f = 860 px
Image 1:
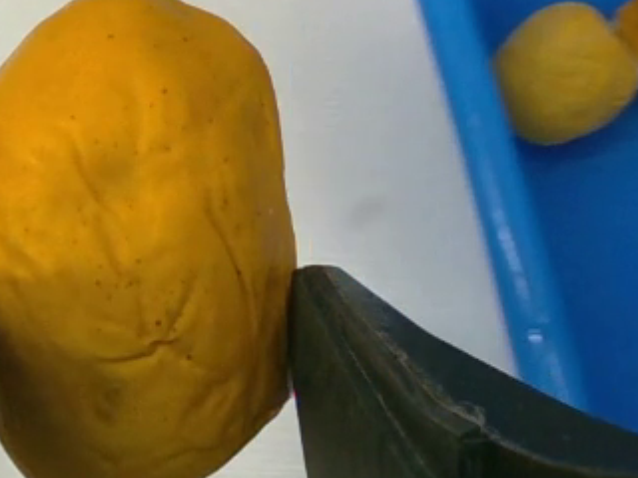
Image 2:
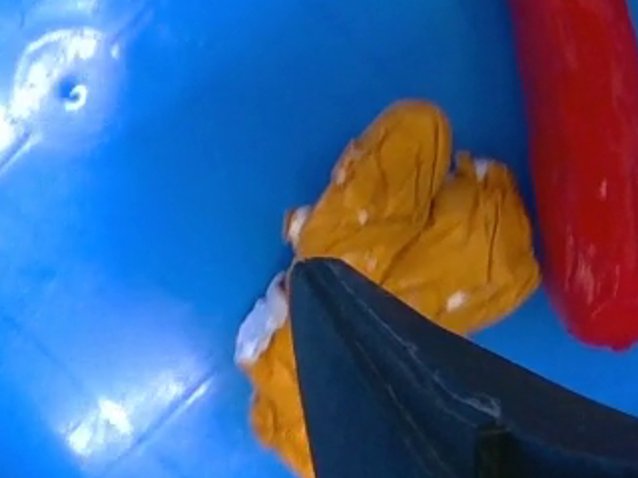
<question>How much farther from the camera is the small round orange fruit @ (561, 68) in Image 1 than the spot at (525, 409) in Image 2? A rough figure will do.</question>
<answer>29 cm.</answer>
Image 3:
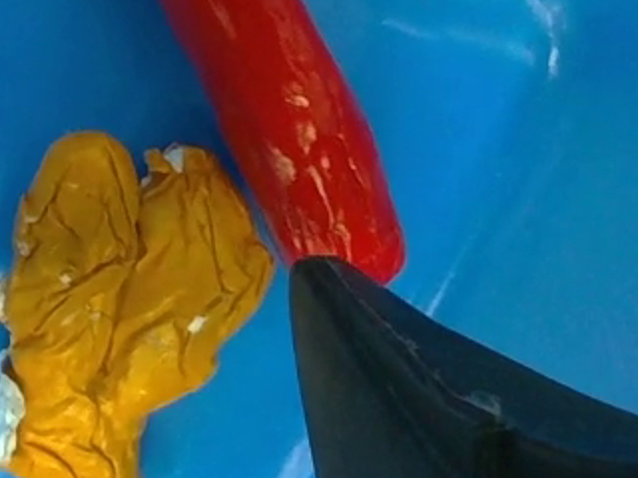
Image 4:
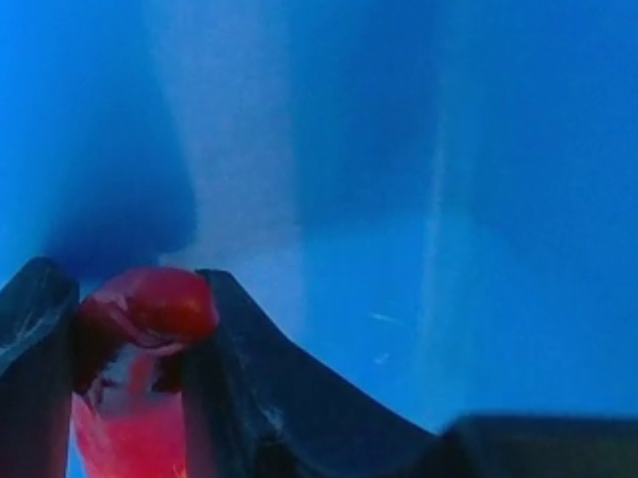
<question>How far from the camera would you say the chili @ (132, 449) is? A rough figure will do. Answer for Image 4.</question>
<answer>13 cm.</answer>
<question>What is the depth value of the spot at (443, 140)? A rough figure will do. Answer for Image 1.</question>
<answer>44 cm.</answer>
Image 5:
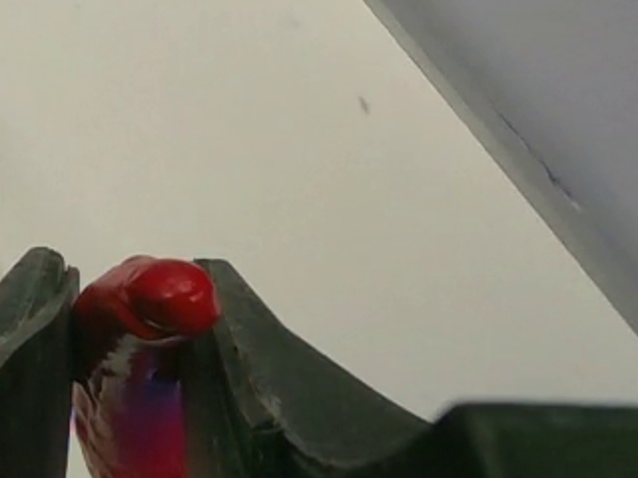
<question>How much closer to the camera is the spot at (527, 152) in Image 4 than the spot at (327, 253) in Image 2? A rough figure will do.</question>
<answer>6 cm.</answer>
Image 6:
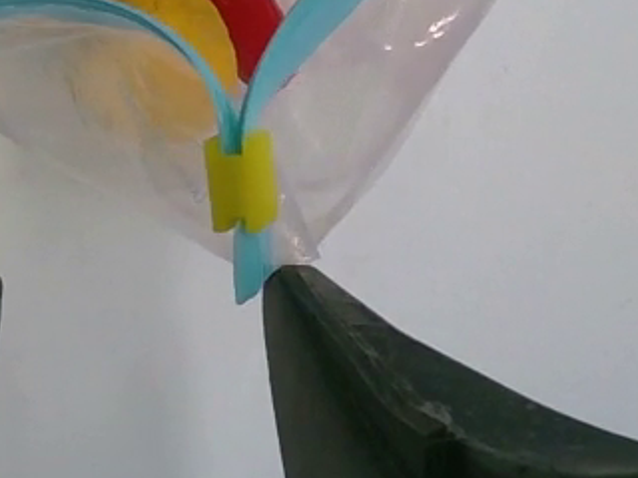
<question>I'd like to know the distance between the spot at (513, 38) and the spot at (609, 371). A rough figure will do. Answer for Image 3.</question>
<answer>7 cm.</answer>
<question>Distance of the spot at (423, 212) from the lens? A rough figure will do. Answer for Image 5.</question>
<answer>64 cm.</answer>
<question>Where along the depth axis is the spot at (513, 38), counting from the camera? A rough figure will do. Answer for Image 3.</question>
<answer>20 cm.</answer>
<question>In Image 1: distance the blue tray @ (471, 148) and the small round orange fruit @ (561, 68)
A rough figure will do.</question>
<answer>10 cm.</answer>
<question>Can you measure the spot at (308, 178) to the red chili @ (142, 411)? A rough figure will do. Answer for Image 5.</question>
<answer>49 cm.</answer>
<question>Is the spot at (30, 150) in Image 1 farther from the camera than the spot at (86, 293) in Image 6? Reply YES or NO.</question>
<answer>NO.</answer>
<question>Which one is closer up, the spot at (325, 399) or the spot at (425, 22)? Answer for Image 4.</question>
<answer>The spot at (325, 399).</answer>
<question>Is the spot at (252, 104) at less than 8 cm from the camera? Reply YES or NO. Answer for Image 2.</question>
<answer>NO.</answer>
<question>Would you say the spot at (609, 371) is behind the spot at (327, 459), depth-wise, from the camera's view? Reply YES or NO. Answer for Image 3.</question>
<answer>YES.</answer>
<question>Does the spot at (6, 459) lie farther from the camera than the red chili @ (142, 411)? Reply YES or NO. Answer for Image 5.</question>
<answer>NO.</answer>
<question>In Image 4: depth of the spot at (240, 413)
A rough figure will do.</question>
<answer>8 cm.</answer>
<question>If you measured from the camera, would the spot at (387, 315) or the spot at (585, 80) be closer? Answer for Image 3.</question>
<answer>The spot at (387, 315).</answer>
